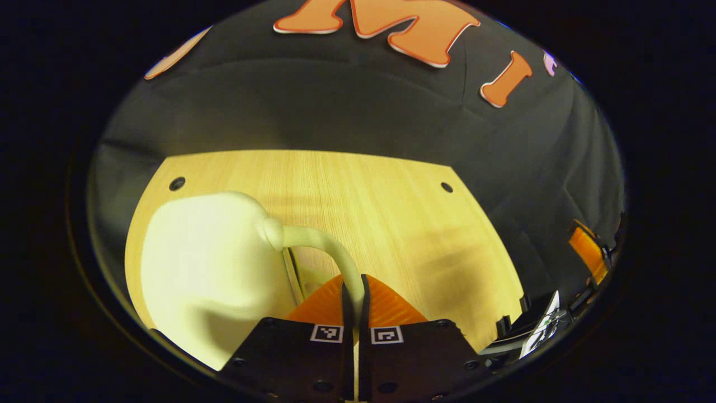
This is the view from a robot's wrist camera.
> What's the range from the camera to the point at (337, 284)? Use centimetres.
12
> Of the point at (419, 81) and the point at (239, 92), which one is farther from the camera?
point at (419, 81)
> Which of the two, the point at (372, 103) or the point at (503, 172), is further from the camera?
point at (503, 172)
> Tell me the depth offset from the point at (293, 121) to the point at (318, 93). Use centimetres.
-6
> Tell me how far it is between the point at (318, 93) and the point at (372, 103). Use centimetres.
12
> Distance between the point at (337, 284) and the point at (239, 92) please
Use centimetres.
40
